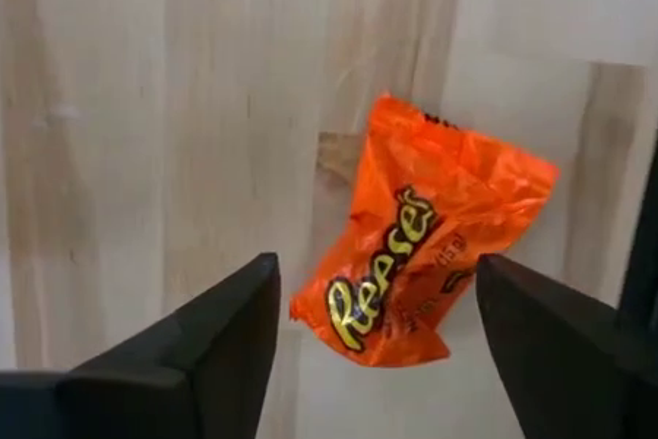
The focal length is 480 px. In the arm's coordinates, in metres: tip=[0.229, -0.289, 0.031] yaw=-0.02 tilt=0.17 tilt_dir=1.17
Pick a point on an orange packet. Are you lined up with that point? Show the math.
Orange packet: pixel (452, 192)
Spot straight below the gripper: (373, 254)
Error right in the image ~ 0.021 m
Error up in the image ~ 0.016 m
Image right, in the arm's axes = (cos(yaw), sin(yaw)) = (cos(-0.02), sin(-0.02)) = (1.000, -0.020)
Image up, in the arm's axes = (-sin(yaw), cos(yaw)) = (0.020, 1.000)
Move = error right * image right + error up * image up = 0.021 * (1.000, -0.020) + 0.016 * (0.020, 1.000) = (0.021, 0.016) m
Goal = tip + move = (0.229, -0.289) + (0.021, 0.016) = (0.250, -0.273) m
Distance to move = sqrt(0.021**2 + 0.016**2) = 0.026 m
Lined up (within 0.02 m)? 0.026 >= 0.02, so no
